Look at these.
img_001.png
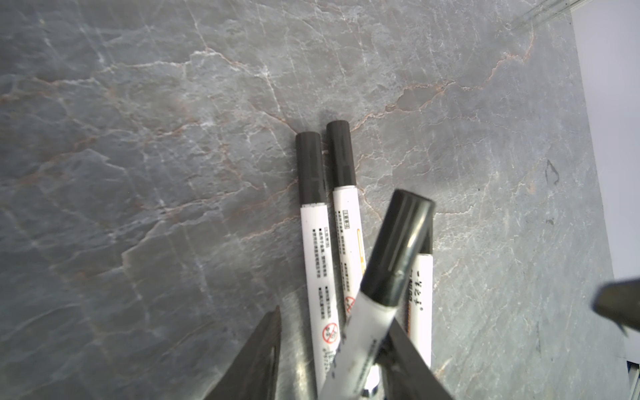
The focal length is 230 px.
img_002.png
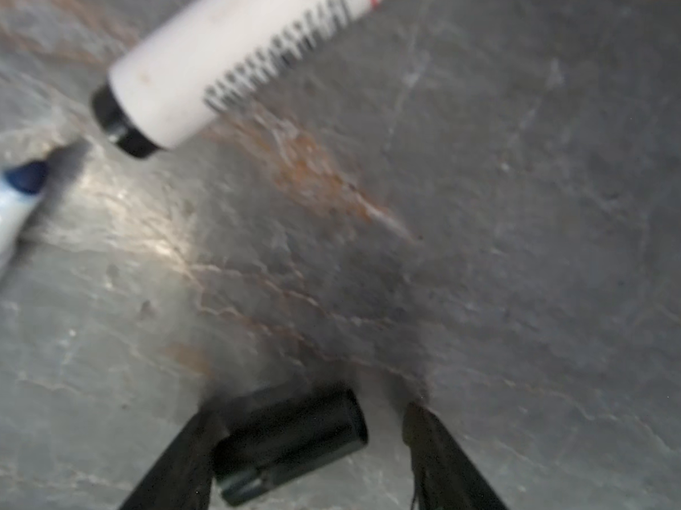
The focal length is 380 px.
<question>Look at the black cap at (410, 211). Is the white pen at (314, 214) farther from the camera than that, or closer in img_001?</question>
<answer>farther</answer>
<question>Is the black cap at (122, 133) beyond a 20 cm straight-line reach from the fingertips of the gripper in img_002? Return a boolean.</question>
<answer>False</answer>
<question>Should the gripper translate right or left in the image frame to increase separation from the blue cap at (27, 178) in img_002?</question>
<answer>right</answer>
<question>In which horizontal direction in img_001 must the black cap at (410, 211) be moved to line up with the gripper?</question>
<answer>left</answer>
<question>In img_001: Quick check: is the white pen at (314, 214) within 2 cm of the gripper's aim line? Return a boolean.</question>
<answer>False</answer>
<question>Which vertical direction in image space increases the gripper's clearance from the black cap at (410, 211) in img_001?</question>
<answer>down</answer>
